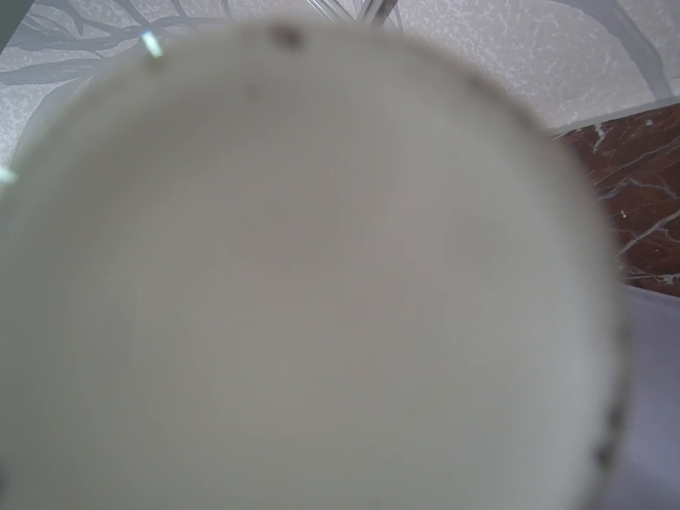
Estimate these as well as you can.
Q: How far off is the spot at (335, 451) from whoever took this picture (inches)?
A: ~2.8 inches.
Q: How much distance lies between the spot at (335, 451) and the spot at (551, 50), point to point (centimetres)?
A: ~61.0 centimetres.
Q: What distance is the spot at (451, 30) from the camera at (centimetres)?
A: ~53.8 centimetres.
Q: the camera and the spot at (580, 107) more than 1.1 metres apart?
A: No.
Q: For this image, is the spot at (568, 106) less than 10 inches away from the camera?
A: No.
